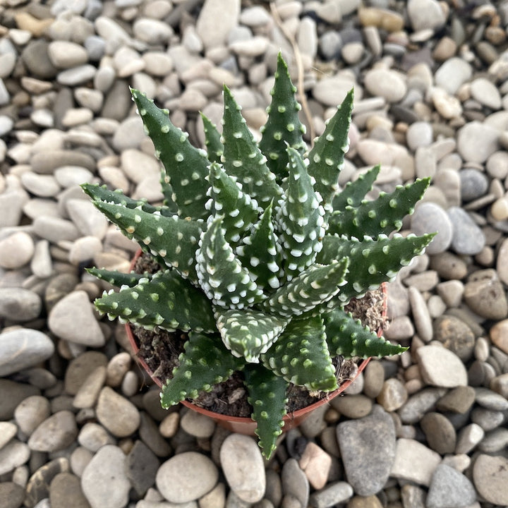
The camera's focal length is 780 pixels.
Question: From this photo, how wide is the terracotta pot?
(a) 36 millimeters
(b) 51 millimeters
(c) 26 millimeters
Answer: b

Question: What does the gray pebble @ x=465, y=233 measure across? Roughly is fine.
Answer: 9 millimeters

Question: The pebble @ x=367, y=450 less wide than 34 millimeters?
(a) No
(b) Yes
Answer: b

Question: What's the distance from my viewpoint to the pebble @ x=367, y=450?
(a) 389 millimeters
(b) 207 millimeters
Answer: b

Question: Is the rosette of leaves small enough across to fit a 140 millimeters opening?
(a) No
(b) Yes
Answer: b

